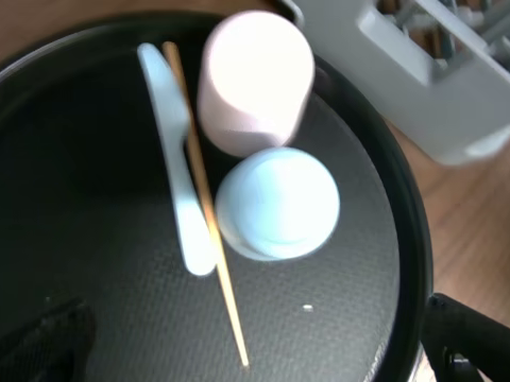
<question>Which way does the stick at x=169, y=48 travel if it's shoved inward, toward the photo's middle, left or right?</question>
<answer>Right</answer>
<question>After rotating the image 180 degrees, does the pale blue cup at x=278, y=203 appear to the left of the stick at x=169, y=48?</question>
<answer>Yes</answer>
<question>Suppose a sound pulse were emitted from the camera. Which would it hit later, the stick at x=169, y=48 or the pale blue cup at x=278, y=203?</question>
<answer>The stick</answer>
